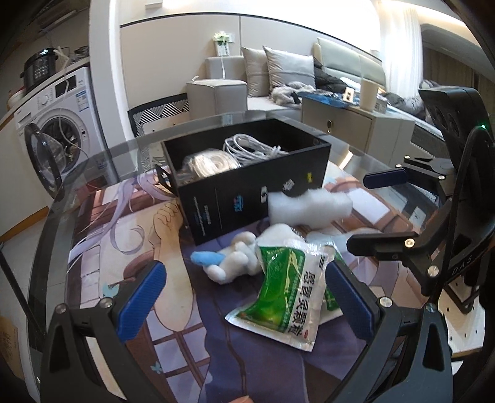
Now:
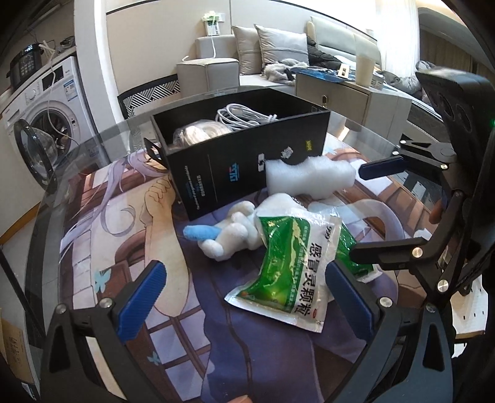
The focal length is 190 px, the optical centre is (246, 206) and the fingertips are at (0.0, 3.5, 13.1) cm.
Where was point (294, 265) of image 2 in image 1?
[289, 291]
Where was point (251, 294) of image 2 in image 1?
[249, 315]
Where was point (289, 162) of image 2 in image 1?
[290, 194]
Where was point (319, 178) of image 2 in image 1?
[317, 210]
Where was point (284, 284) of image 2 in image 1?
[279, 307]
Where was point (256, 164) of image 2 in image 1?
[259, 196]
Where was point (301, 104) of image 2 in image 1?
[304, 135]
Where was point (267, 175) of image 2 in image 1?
[269, 207]
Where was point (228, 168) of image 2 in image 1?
[233, 199]
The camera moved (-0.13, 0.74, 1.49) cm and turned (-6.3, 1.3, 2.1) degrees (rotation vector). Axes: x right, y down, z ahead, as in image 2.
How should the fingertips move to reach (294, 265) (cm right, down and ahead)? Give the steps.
Same point in image 1: (289, 291)
Lens distortion: small
With the camera's turn undone = (289, 291) rotated by (6.3, -1.3, -2.1) degrees = (285, 265)
Parallax in x = 285 − 294 = -9 px, too small to triangulate
Depth ≈ 11.8 cm
Right of the camera ≈ 3.2 cm
Down from the camera ≈ 3.9 cm
Offset = (right, down, depth) − fingertips = (3.2, 3.9, 11.8) − (0.0, 3.5, 13.1) = (3.2, 0.4, -1.3) cm
Between the fingers? maybe
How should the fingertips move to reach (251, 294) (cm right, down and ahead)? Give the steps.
Same point in image 1: (249, 315)
Lens distortion: too large to triangulate
Depth ≈ 11.6 cm
Right of the camera ≈ 0.3 cm
Down from the camera ≈ 5.8 cm
Offset = (right, down, depth) − fingertips = (0.3, 5.8, 11.6) − (0.0, 3.5, 13.1) = (0.3, 2.3, -1.5) cm
Between the fingers? no
